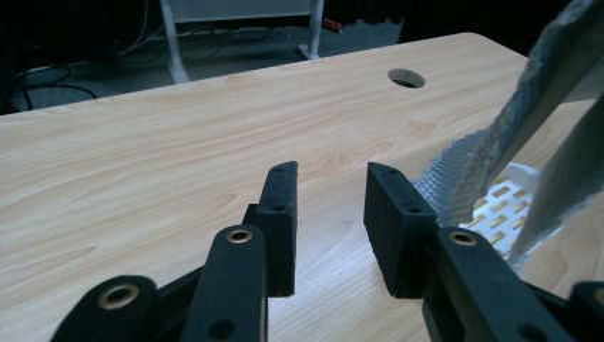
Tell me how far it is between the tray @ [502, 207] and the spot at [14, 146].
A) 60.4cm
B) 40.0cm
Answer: B
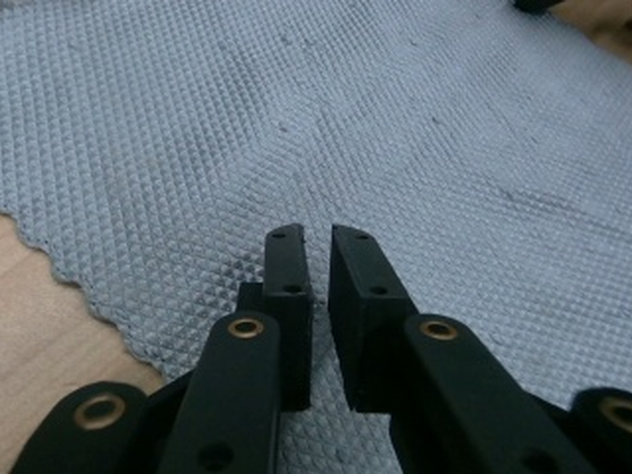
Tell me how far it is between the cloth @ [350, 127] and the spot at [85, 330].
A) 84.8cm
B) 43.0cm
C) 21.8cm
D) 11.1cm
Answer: D
